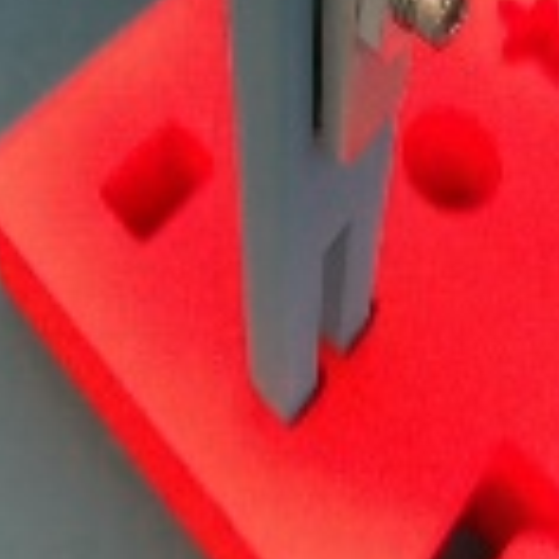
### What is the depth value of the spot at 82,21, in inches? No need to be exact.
Approx. 14 in

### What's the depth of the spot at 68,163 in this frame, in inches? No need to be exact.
Approx. 10 in

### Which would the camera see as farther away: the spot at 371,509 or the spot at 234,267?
The spot at 234,267

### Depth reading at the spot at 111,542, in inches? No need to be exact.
Approx. 10 in

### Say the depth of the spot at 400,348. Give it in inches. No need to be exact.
Approx. 9 in

